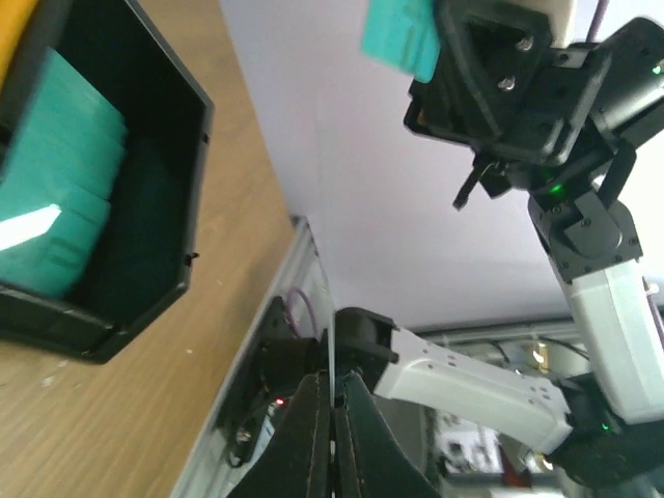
Which object lies further away from the lens, the spot at pixel (193,299) or the spot at pixel (616,189)?

spot at pixel (193,299)

Which object lies further away from the lens, the spot at pixel (630,365) or the spot at pixel (87,212)?

spot at pixel (630,365)

Which object lies further away from the lens, the spot at pixel (350,438) or the spot at pixel (188,376)?

spot at pixel (188,376)

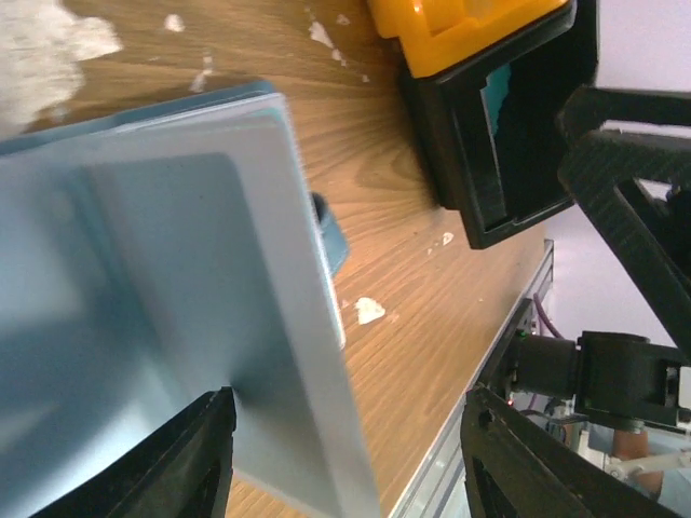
Which object lies further away from the lens, the spot at pixel (468,356) or the spot at pixel (81,120)?

spot at pixel (468,356)

Which object lies further away from the lens, the spot at pixel (341,134) or the spot at pixel (183,340)?

spot at pixel (341,134)

Which object lies further away from the lens, the spot at pixel (123,44) or the spot at pixel (206,471)?

spot at pixel (123,44)

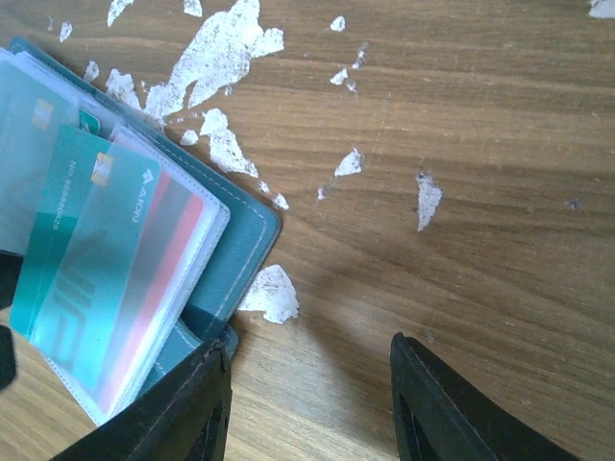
Which object lies further away from the lens, the spot at pixel (99,108) or the spot at pixel (357,376)?

spot at pixel (99,108)

Which object lies further away from the lens, the spot at pixel (566,197) or the spot at pixel (159,195)?

spot at pixel (159,195)

Which object lies further away from the lens, the spot at pixel (51,230) or the spot at pixel (324,163)?

spot at pixel (51,230)

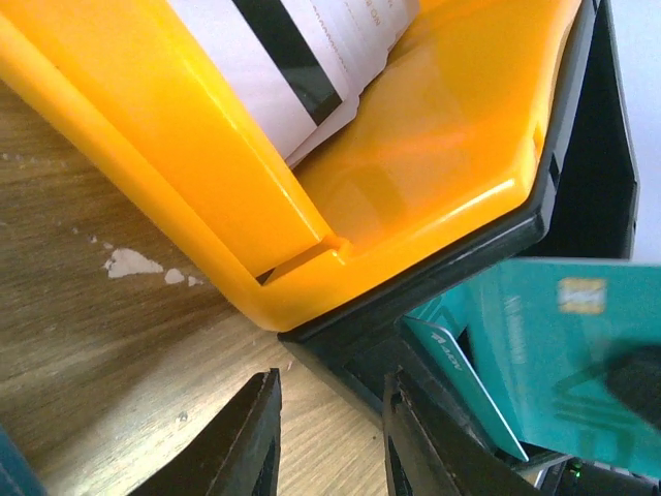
Which object lies further away from the lens, the spot at pixel (396,129) or the spot at pixel (320,460)?

spot at pixel (320,460)

Which object lies further away from the lens, the spot at pixel (314,56) or the spot at pixel (247,432)?

spot at pixel (314,56)

